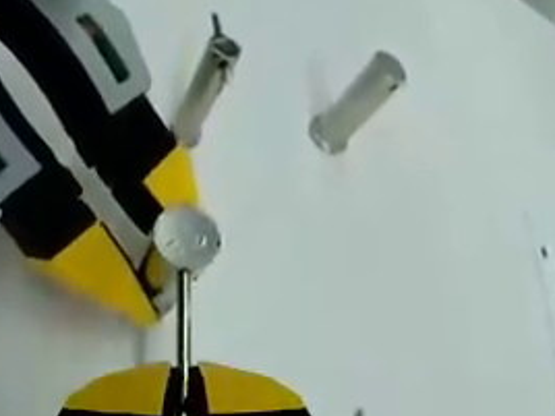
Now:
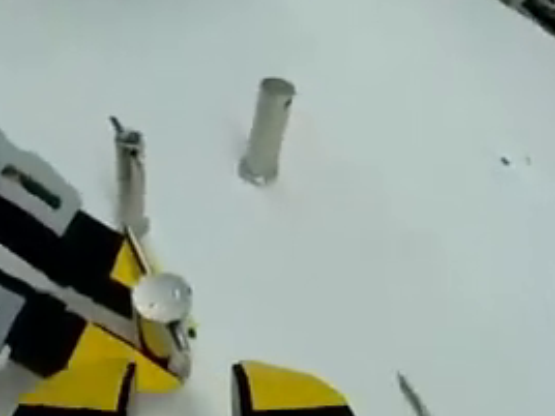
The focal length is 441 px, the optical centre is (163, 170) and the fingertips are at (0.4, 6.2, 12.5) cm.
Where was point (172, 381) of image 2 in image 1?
[149, 312]
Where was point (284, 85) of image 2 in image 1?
[397, 68]
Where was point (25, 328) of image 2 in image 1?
[28, 198]
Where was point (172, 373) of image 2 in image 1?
[154, 305]
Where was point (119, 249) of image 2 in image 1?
[165, 155]
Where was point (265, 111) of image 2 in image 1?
[366, 82]
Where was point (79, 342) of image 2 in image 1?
[79, 237]
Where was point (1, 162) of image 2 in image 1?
[81, 7]
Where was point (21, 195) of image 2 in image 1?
[88, 52]
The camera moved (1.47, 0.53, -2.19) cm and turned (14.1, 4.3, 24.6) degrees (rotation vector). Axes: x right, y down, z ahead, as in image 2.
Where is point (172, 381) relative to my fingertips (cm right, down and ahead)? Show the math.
Match in image 1: (149, 312)
Lens distortion: too large to triangulate
Depth by eye ≈ 15.1 cm
Right of the camera ≈ 0.4 cm
Down from the camera ≈ 7.9 cm
From the fingertips = (right, down, depth) − fingertips = (0.4, 7.9, 15.1) − (0.4, 6.2, 12.5) = (0.0, 1.7, 2.6) cm
Between the fingers? no
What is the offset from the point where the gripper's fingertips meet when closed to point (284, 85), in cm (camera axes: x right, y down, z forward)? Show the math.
Match in image 1: (397, 68)
Lens distortion: too large to triangulate
Depth by eye ≈ 22.8 cm
Right of the camera ≈ 6.5 cm
Down from the camera ≈ -4.5 cm
From the fingertips = (right, down, depth) − fingertips = (6.5, -4.5, 22.8) − (0.4, 6.2, 12.5) = (6.1, -10.7, 10.3) cm
Between the fingers? no
